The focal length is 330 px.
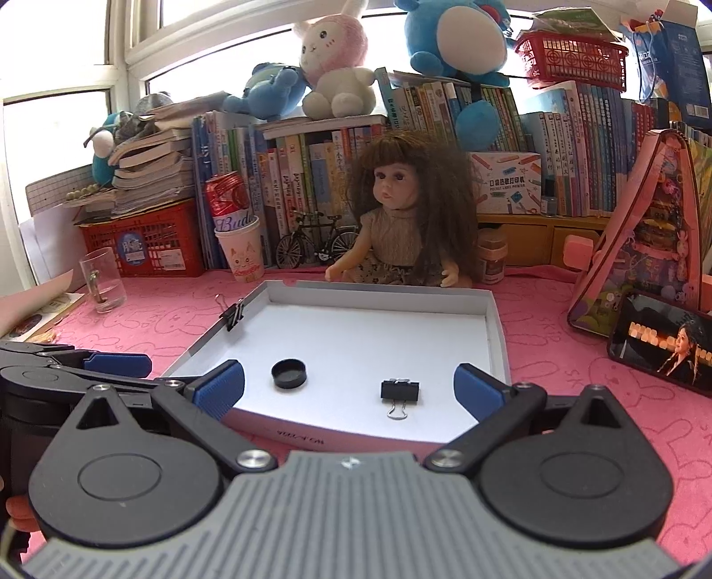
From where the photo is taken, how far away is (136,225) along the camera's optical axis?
0.583m

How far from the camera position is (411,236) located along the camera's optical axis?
0.437 metres

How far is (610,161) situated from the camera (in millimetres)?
416

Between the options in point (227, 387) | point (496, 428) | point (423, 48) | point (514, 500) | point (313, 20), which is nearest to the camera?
point (514, 500)

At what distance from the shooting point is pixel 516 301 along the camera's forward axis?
16.26 inches

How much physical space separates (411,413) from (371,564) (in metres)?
0.246

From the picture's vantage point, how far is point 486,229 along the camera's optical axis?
0.472 m

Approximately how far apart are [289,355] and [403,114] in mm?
416

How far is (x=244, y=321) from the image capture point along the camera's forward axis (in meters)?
0.404

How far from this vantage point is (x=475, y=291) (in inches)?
14.93

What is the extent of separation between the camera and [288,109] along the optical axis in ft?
1.855

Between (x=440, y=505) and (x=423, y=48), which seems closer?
(x=440, y=505)

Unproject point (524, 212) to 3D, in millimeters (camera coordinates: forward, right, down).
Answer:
(469, 274, -113)

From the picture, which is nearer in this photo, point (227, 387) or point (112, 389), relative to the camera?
point (112, 389)

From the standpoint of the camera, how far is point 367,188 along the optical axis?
1.468 feet

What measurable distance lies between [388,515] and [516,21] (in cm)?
77.3

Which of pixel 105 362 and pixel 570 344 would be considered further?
pixel 570 344

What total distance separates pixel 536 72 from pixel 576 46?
0.320 feet

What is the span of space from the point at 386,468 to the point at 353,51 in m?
0.631

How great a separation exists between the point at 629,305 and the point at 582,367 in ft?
0.284

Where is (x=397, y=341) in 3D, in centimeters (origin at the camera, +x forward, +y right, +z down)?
(35.7, 4.9, 6.3)

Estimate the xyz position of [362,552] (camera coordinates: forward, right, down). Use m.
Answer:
(0.035, 0.001, 0.037)

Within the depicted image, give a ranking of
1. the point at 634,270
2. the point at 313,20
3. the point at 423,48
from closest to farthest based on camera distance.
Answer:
the point at 634,270
the point at 423,48
the point at 313,20
